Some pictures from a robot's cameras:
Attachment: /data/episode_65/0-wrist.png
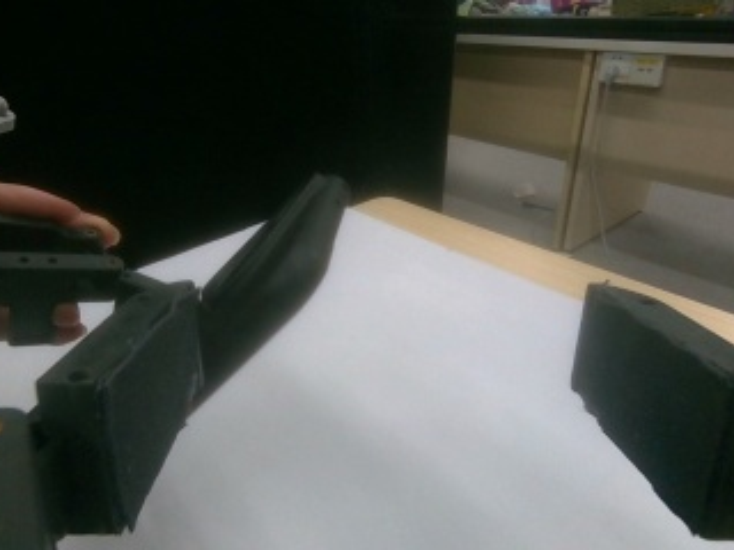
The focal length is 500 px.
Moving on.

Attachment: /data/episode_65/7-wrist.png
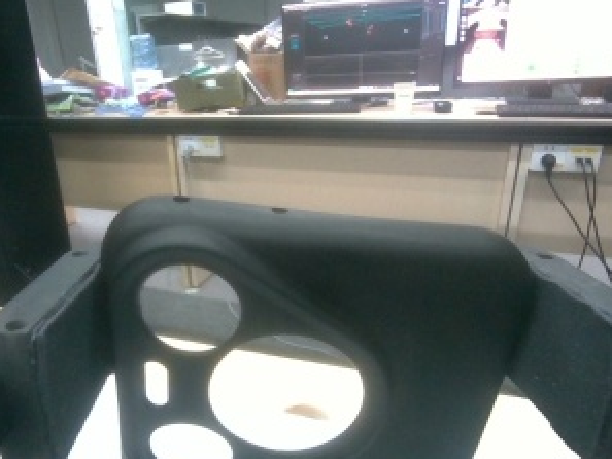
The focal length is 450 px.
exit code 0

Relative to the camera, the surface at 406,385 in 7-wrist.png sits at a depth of 0.088 m.
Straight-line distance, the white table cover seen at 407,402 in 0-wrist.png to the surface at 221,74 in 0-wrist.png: 1.093 m.
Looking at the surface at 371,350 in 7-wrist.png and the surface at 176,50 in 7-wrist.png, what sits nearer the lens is the surface at 371,350 in 7-wrist.png.
